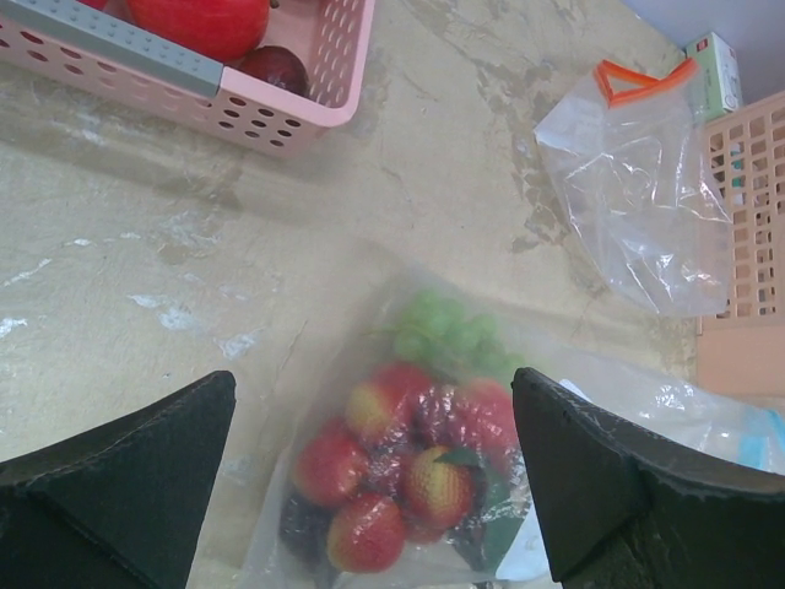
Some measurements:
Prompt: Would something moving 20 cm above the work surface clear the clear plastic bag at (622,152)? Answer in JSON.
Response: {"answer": true}

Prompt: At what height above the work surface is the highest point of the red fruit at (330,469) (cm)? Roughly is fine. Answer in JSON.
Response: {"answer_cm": 8}

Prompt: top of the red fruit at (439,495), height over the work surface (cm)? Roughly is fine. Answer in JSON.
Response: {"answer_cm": 10}

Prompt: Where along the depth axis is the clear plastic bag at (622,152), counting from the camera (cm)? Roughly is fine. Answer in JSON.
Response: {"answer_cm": 41}

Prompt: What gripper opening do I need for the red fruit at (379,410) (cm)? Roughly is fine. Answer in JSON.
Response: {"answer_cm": 3}

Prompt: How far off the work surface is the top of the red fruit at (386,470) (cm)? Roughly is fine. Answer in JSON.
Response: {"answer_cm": 8}

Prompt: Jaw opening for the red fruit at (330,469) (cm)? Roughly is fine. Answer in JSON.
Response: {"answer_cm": 3}

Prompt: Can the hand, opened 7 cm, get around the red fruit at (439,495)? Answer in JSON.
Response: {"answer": true}

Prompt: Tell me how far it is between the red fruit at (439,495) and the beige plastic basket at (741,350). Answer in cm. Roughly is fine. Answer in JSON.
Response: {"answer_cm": 42}

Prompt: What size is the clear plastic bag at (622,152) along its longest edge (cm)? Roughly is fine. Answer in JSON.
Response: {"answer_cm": 21}

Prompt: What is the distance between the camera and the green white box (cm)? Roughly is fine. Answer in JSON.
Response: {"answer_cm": 56}

